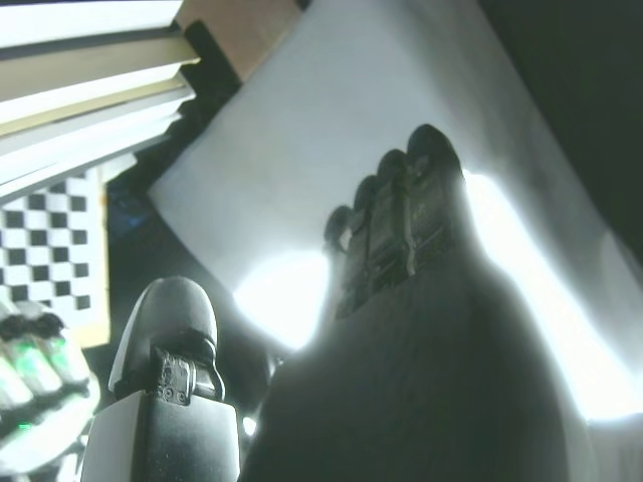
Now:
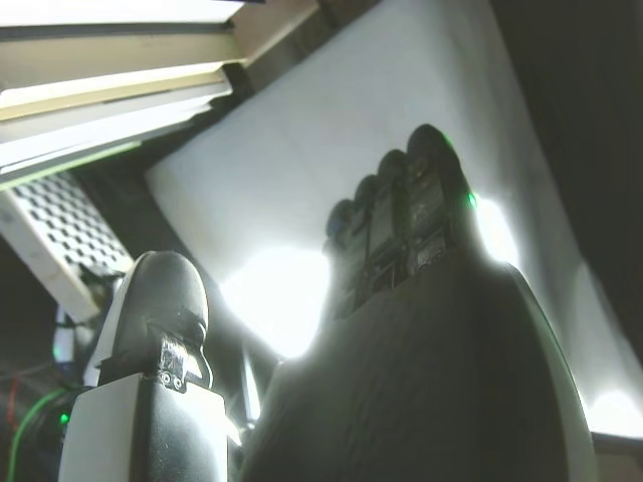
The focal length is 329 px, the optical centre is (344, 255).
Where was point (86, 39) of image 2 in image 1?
[20, 60]
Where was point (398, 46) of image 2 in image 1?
[361, 24]
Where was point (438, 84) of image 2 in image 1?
[410, 57]
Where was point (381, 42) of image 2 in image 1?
[343, 23]
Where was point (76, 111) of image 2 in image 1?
[27, 133]
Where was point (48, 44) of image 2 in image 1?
out of view
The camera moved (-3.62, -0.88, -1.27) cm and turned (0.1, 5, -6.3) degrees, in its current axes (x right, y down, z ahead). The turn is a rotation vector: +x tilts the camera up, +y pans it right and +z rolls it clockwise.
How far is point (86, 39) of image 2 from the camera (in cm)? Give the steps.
Same point in image 1: (20, 60)
Lens distortion: too large to triangulate
Depth by eye ≈ 15.3 cm
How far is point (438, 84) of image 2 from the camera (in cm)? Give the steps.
Same point in image 1: (410, 57)
Lens distortion: small
With the camera's turn undone = (410, 57) rotated by (-0.1, -5, 6.3) degrees = (401, 68)
Shift in x = 401 - 438 = -37 px
Pixels from centre = 401 - 344 = 57 px
Depth = (focal length · move right - pixels from centre · move ahead) / shift = (329 · (-3.62) - 57 · (-1.27)) / (-37) = (-1190.98 - (-72.39)) / (-37) = -1118.59 / (-37) = 30.2 cm
